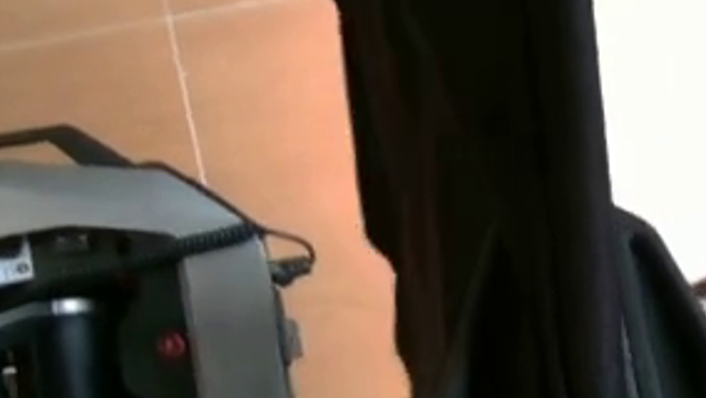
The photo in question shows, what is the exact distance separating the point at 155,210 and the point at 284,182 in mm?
273

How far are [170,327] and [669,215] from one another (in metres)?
0.79

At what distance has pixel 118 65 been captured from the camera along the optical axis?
1306 millimetres

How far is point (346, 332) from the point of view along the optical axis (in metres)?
1.20

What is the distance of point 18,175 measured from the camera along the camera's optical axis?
3.392 feet

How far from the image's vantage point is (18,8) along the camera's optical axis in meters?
1.34

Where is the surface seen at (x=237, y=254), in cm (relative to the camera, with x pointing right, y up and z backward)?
(-13.5, -6.8, -99.1)

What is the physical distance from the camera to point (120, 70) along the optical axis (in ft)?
4.28

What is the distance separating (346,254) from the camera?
4.009ft

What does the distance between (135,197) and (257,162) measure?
0.886ft

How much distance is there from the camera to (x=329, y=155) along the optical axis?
1256mm

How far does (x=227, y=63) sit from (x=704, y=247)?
2.648 feet

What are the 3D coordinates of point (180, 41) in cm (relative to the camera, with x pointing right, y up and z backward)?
(-25.6, 23.7, -131.1)

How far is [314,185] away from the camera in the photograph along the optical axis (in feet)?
4.09

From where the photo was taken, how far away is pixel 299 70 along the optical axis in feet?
4.23

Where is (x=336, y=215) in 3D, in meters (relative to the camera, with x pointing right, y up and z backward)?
(-0.023, -0.026, -1.234)

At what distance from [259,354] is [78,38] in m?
0.62
